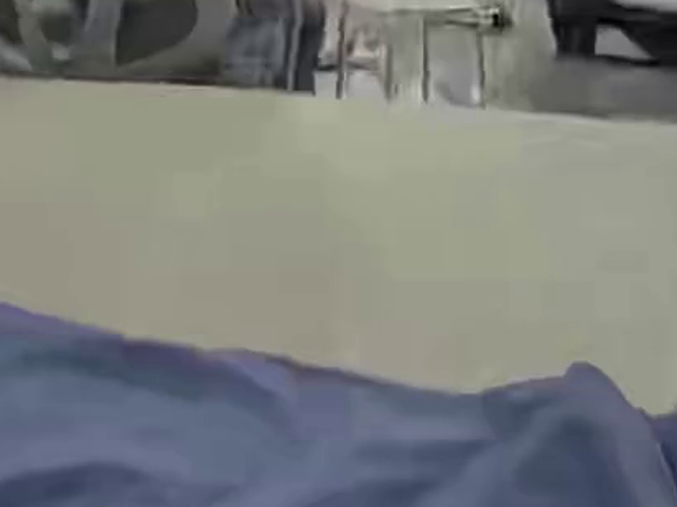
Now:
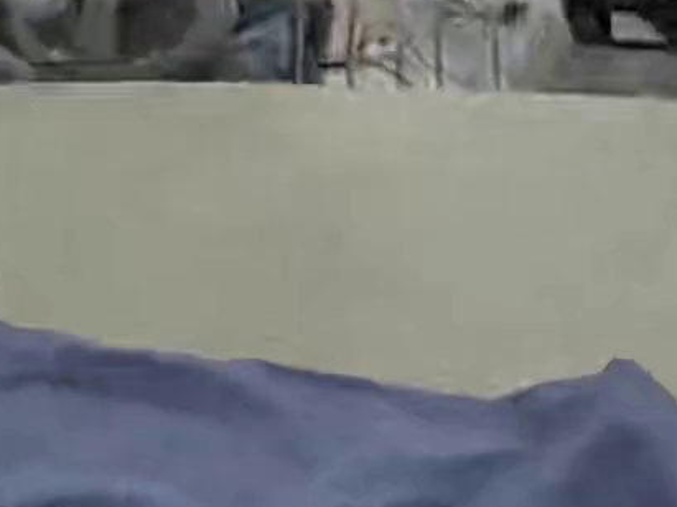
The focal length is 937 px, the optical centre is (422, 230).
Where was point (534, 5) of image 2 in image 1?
[521, 17]
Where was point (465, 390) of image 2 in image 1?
[442, 385]
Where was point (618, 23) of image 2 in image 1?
[603, 38]
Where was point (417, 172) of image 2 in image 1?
[402, 183]
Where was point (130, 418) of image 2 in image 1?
[139, 400]
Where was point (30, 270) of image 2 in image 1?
[40, 262]
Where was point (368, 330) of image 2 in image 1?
[353, 329]
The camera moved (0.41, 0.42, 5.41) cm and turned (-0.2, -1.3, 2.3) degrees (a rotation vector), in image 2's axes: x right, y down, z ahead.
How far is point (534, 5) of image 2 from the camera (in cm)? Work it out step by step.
In image 1: (521, 17)
Lens distortion: small
Corrected for the turn = (521, 17) rotated by (0.2, 1.3, -2.3) degrees = (534, 9)
Disparity in y = 9 - 5 = 4 px, too small to triangulate
Depth ≈ 437.1 cm
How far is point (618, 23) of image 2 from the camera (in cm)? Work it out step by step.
In image 1: (603, 38)
Lens distortion: small
Corrected for the turn = (603, 38) rotated by (0.2, 1.3, -2.3) degrees = (617, 26)
Disparity in y = 26 - 23 = 3 px, too small to triangulate
Depth ≈ 360.4 cm
